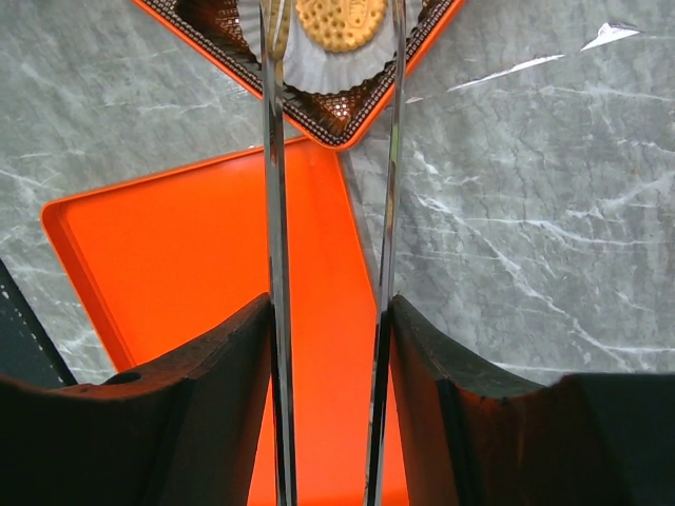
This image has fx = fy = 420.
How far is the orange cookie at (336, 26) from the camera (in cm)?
21.5
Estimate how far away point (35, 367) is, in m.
0.331
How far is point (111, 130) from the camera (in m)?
0.258
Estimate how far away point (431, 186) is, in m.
0.253
